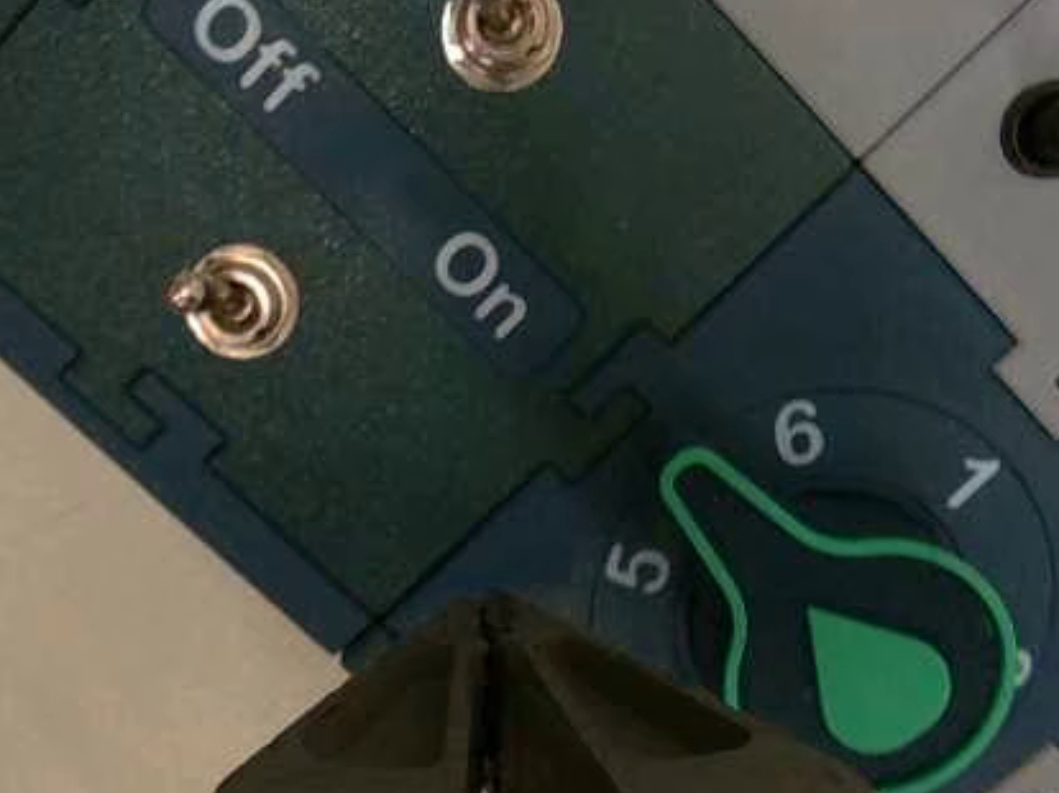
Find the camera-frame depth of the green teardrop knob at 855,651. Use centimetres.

I'd say 15.2 centimetres.

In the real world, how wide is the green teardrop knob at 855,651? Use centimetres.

I'd say 2.0 centimetres.

